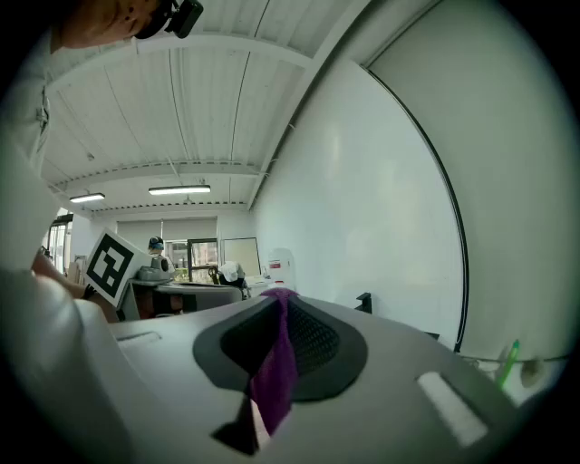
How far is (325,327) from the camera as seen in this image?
2.40 inches
